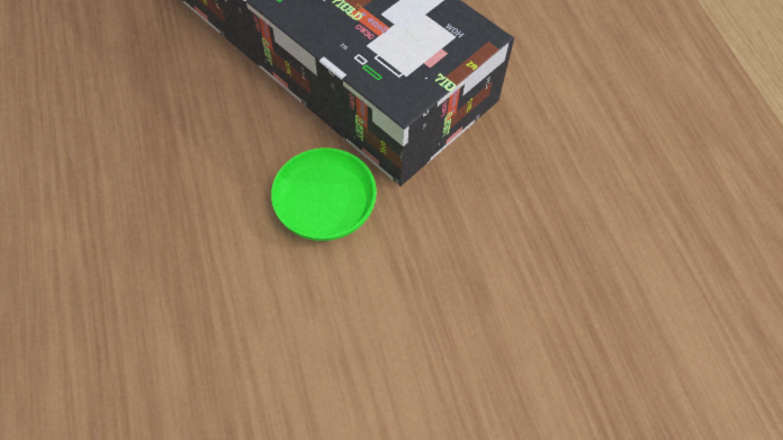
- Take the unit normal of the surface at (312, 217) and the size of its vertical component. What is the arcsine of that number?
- About 90°.
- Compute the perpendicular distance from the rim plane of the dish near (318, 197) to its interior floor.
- About 0.9 centimetres.
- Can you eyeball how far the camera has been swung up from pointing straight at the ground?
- About 28°.
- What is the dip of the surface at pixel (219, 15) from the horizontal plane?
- About 90°.
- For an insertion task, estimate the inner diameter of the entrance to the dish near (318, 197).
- About 5.7 centimetres.
